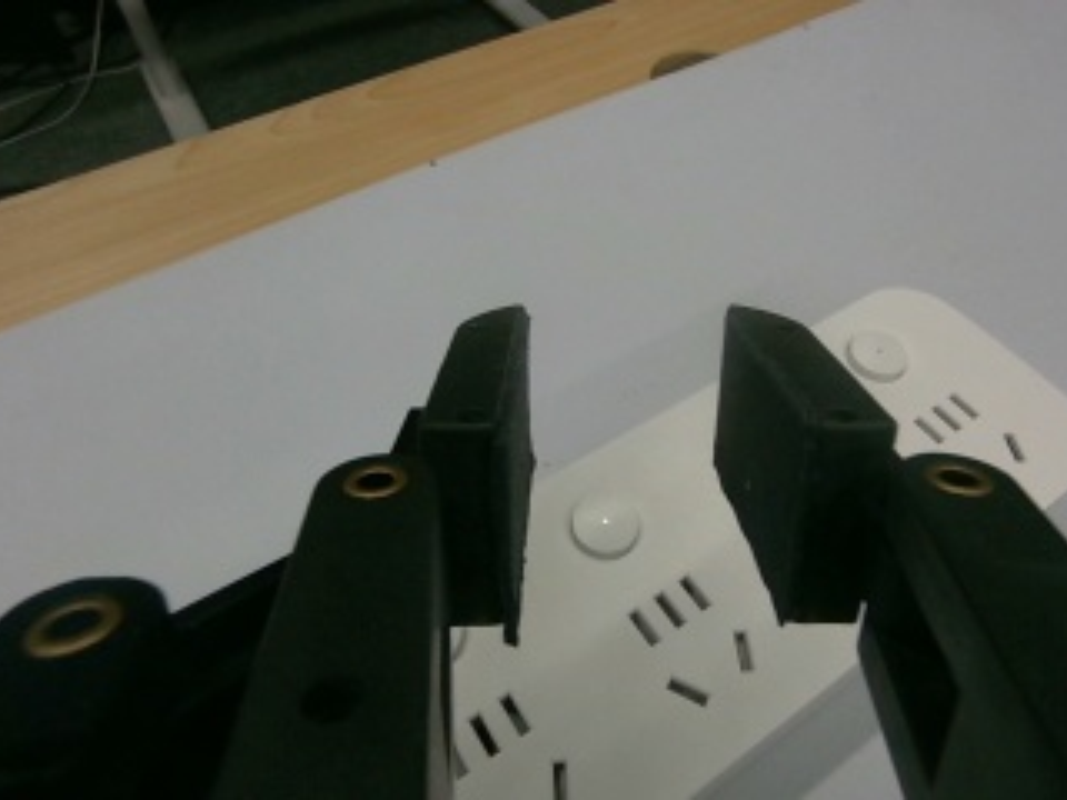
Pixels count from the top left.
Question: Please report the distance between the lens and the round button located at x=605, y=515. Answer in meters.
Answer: About 0.153 meters.

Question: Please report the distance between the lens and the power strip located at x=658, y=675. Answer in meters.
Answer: About 0.136 meters.

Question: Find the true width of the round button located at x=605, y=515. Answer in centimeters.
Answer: About 1.4 centimeters.

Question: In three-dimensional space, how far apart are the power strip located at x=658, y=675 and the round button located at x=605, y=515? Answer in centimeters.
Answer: About 3.4 centimeters.

